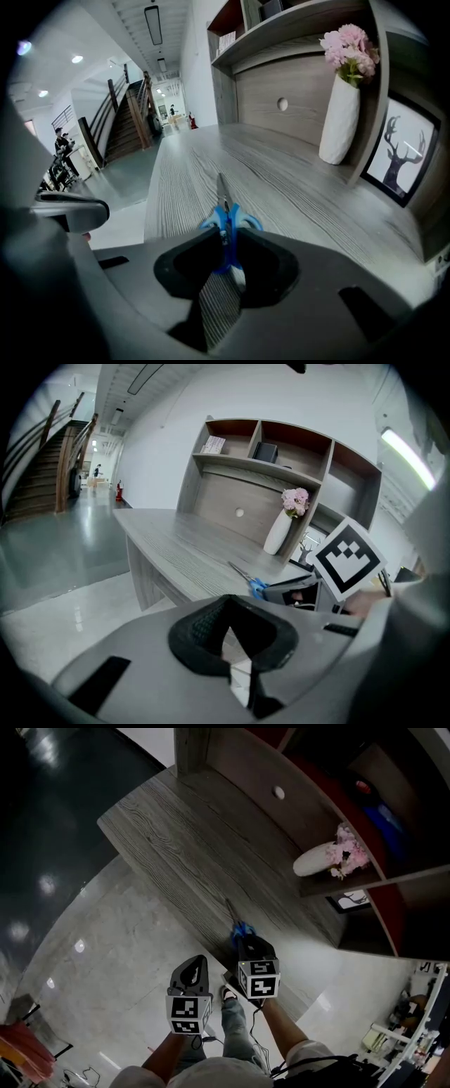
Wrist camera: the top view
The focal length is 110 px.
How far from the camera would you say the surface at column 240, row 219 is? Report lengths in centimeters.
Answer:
11.9 centimeters
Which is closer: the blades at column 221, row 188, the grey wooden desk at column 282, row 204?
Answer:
the grey wooden desk
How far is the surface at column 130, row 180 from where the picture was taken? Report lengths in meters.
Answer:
1.040 meters
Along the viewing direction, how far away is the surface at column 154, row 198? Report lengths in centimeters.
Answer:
16.1 centimeters
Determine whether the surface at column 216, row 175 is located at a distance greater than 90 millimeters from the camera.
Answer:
yes
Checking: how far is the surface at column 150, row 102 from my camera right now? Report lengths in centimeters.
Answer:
245.0 centimeters
